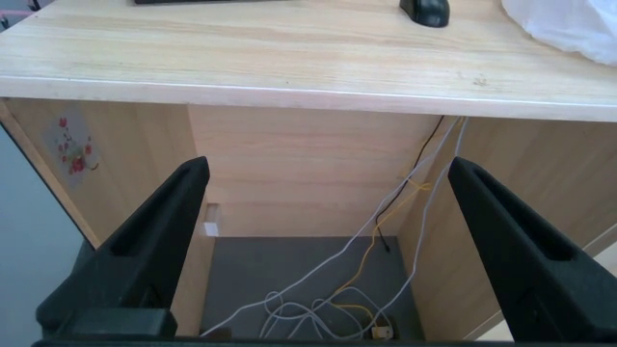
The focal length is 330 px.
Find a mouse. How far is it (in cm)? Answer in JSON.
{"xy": [429, 15], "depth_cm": 42.4}
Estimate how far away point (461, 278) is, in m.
0.911
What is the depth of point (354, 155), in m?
1.004
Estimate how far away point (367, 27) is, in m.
0.398
